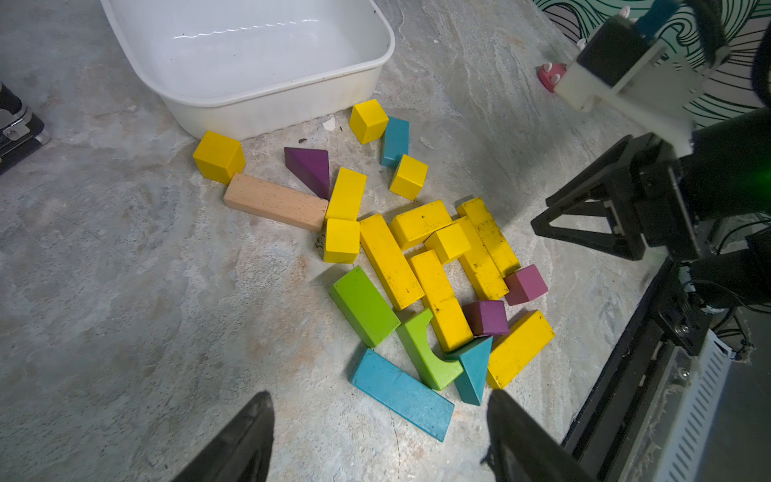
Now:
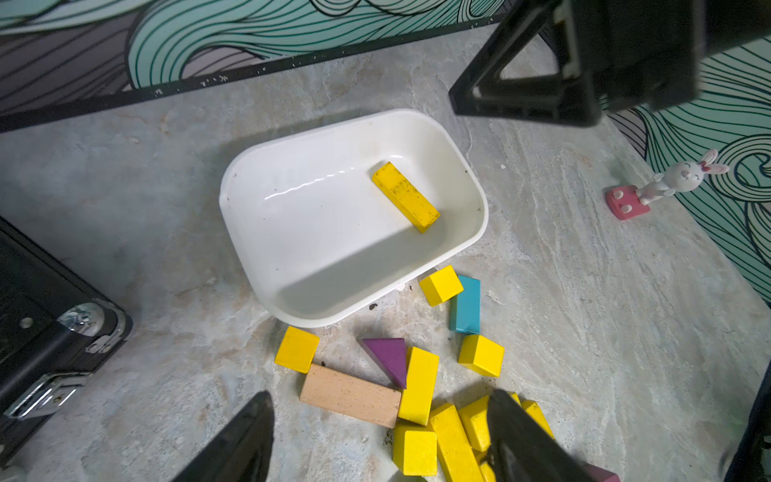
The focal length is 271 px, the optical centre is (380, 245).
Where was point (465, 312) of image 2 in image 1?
[393, 144]
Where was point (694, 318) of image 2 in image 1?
hidden
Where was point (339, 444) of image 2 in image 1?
[269, 245]
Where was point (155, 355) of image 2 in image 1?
[73, 163]
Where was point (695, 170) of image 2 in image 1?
hidden
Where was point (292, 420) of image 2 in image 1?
[220, 224]
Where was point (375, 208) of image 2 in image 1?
[303, 61]
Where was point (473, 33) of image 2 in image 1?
out of view
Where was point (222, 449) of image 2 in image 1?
on the gripper
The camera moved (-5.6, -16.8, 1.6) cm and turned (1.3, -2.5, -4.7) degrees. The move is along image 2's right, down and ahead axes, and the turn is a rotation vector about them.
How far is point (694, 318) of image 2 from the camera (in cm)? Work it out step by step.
Match in image 1: hidden, so can't triangulate
Estimated depth ~ 40.3 cm
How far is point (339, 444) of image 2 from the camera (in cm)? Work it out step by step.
Match in image 1: (269, 245)
Lens distortion: small, but non-square pixels can throw off triangulation
Estimated depth ~ 24.0 cm
